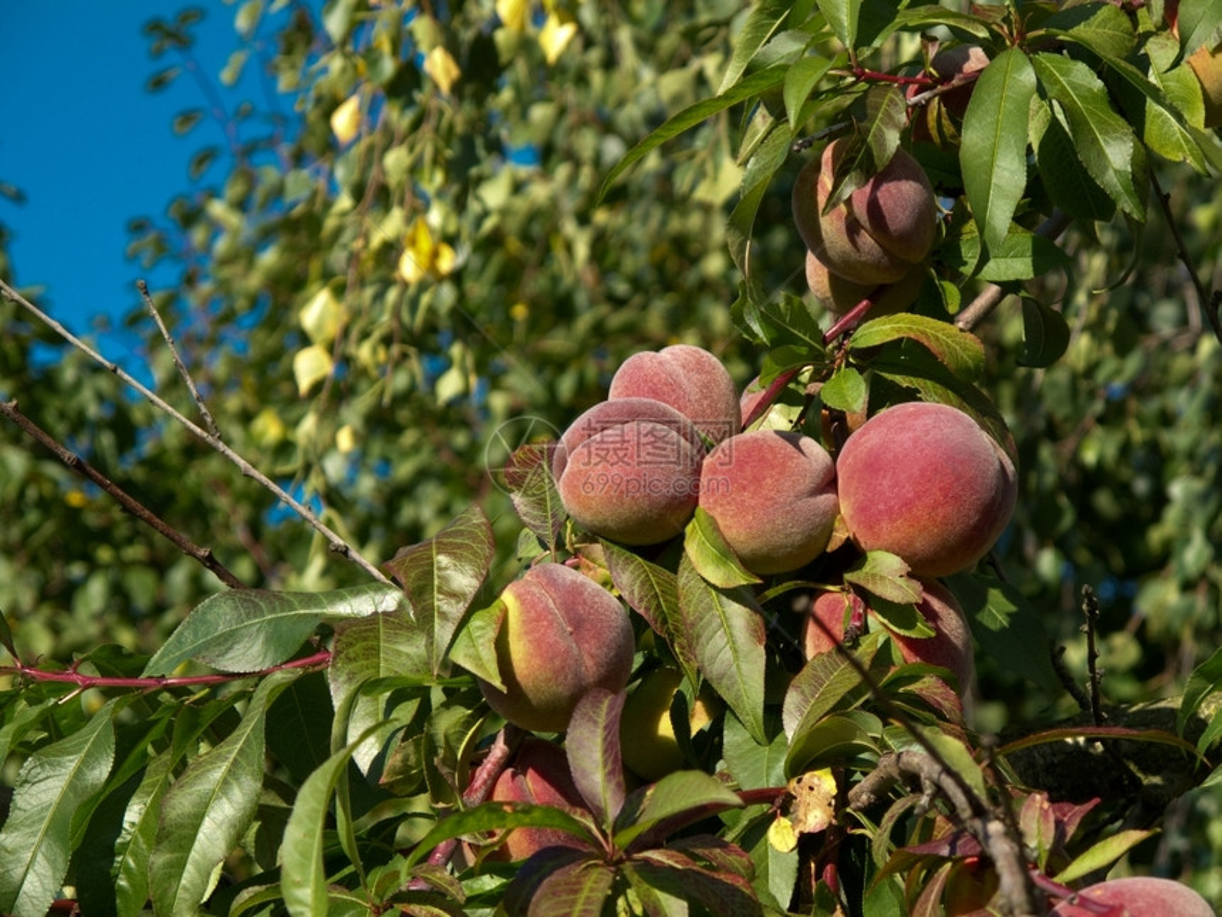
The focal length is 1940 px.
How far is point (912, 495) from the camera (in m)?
0.761
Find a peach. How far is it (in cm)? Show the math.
Position in the image: (925, 488)
Edges: (843, 447), (1005, 526)
Size in pixels = √((1005 − 843)² + (526 − 447)²) = 180 px
Actual size ≈ 7.2 cm
Depth = focal length × actual size / size in pixels = 1940 × 7.2 / 180 = 77.6 cm
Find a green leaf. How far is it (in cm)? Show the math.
Position in the image: (263, 626)
Edges: (149, 660), (399, 592)
Size in pixels = √((399 − 149)² + (660 − 592)²) = 259 px
Actual size ≈ 10.3 cm
Depth = focal length × actual size / size in pixels = 1940 × 10.3 / 259 = 77.2 cm
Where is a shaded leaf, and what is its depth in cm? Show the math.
Position in the image: (445, 577)
Edges: (432, 671), (472, 505)
Size in pixels = √((472 − 432)² + (671 − 505)²) = 171 px
Actual size ≈ 6.5 cm
Depth = focal length × actual size / size in pixels = 1940 × 6.5 / 171 = 73.7 cm
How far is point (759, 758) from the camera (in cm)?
74.1
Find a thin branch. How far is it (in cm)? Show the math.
Position in the image: (178, 360)
Edges: (138, 280), (218, 438)
Size in pixels = √((218 − 138)² + (438 − 280)²) = 177 px
Actual size ≈ 7.7 cm
Depth = focal length × actual size / size in pixels = 1940 × 7.7 / 177 = 84.4 cm
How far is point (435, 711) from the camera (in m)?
0.771
